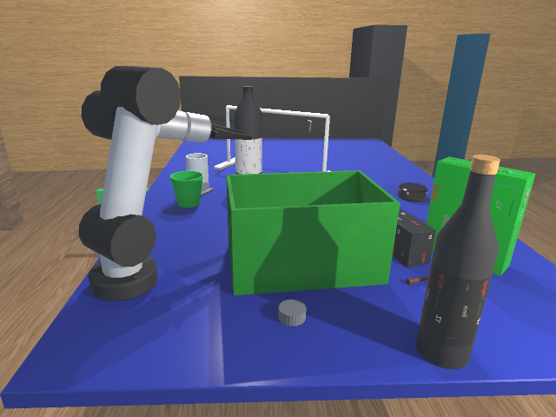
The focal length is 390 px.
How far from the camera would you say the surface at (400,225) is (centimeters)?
83cm or so.
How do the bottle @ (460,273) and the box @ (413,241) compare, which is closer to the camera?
It's the bottle.
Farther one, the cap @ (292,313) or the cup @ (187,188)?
The cup.
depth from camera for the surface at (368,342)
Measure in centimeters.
Close to 61cm.
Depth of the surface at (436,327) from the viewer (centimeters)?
Roughly 55cm.
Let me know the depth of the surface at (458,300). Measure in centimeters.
It's roughly 52cm from the lens.
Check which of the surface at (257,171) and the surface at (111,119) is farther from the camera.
The surface at (257,171) is farther.
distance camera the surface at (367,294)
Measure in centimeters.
Around 73cm.
